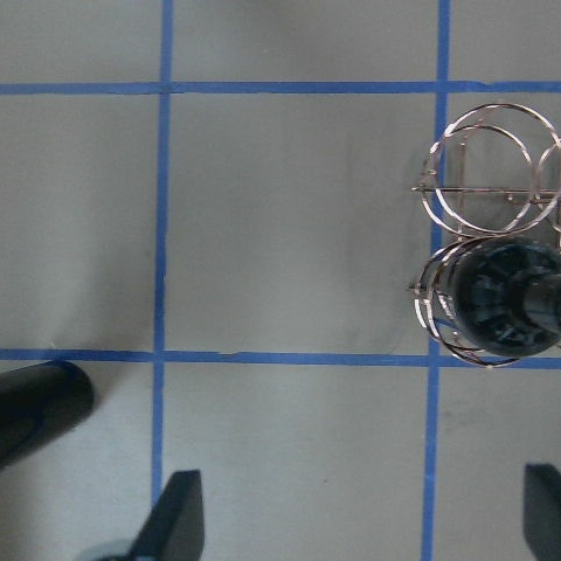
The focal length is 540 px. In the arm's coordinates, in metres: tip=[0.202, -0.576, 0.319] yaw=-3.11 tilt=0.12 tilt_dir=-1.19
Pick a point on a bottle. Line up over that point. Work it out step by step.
Bottle: pixel (1, 415)
Where the gripper would land: (349, 354)
Gap right in the picture ≈ -0.235 m
Gap up in the picture ≈ -0.024 m
Picture right, in the arm's axes = (cos(yaw), sin(yaw)) = (cos(-3.11), sin(-3.11)) = (-1.000, -0.032)
Picture up, in the arm's axes = (-sin(yaw), cos(yaw)) = (0.032, -1.000)
Move = gap right × picture right + gap up × picture up = -0.235 × (-1.000, -0.032) + (-0.024) × (0.032, -1.000) = (0.234, 0.032) m
Goal = tip + move = (0.202, -0.576) + (0.234, 0.032) = (0.436, -0.544) m
Length of the move = √(0.234² + 0.032²) = 0.236 m
Lined up to begin with (within 0.02 m)? 0.236 ≥ 0.02, so no
